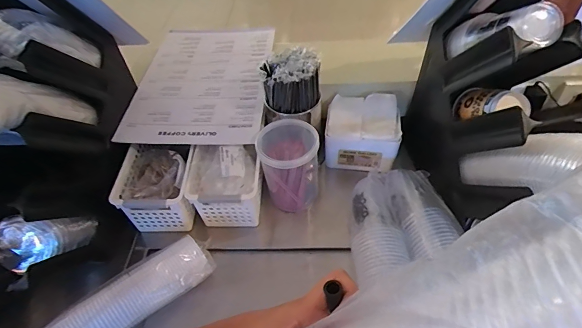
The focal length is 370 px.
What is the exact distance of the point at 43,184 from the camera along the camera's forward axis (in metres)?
0.58

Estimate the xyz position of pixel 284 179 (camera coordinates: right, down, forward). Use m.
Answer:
(-0.014, 0.031, 0.762)

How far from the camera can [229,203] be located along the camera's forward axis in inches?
26.82

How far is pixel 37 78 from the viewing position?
59.2 cm

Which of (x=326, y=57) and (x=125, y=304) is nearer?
(x=125, y=304)

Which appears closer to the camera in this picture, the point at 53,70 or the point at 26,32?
the point at 26,32

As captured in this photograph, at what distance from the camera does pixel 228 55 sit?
874 mm

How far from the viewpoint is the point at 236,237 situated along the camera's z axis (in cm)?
75.5

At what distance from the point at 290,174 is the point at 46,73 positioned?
1.490ft

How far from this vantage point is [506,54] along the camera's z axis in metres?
0.49

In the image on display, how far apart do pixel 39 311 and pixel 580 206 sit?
0.84 metres

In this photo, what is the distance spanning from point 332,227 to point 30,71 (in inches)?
22.92

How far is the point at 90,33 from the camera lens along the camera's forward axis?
781mm

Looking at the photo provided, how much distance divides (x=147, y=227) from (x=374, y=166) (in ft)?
1.61

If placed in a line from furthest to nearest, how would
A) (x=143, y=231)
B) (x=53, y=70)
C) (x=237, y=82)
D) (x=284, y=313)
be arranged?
(x=237, y=82), (x=143, y=231), (x=53, y=70), (x=284, y=313)

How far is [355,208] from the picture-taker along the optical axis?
71.3 cm

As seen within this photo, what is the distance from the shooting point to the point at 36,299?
2.240 feet

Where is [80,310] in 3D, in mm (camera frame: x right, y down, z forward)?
(-321, 222, 560)

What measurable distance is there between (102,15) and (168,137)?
1.064 ft

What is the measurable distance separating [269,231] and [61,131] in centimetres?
42.6

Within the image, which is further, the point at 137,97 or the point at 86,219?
the point at 137,97

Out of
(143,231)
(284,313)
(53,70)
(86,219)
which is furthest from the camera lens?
(143,231)

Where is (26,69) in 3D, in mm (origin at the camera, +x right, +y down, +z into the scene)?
(-403, -143, 559)
